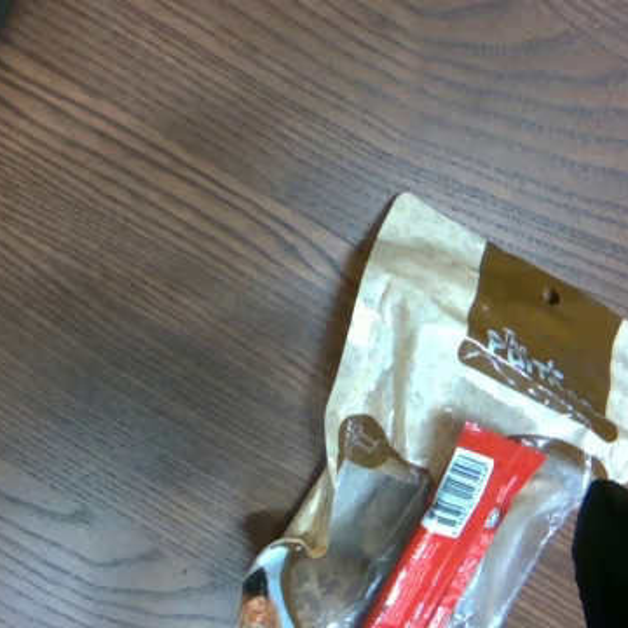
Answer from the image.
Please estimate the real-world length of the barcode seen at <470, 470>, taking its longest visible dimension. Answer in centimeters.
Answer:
3.2cm
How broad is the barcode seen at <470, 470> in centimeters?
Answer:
1.6cm
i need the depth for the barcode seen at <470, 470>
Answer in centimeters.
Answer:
20.3cm
